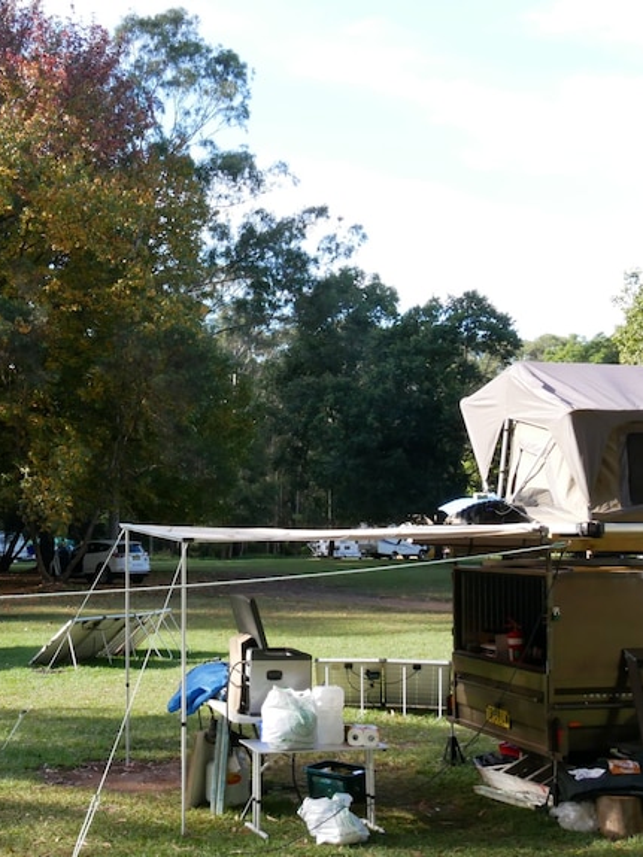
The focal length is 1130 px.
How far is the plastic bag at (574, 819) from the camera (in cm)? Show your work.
Endpoints: (551, 813), (596, 814)
Physical size ~ 30.2 cm
Size in the image = sqrt((596 - 551)**2 + (814 - 813)**2) = 45 px
Depth = focal length * physical size / size in the image = 1130 * 30.2 / 45 = 758.4 cm
